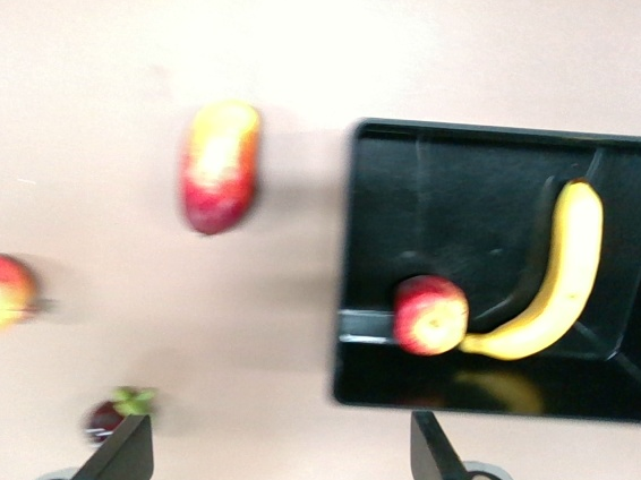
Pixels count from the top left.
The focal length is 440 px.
How much farther than the box near 443,197 is point 550,428 from the camera? Reply in plain English.
7 cm, approximately.
is the apple near 429,316 more distant from the lens than point 163,326
Return a boolean.
False
Quick one: depth of point 372,137? Reply in plain English.
I'd estimate 41 cm.
I'd like the distance from the camera to the banana near 562,275. Reply in plain English.
Maybe 41 cm.
how far is the box near 443,197 from point 550,428 in real life
Reply in plain English.
I'd say 31 cm.
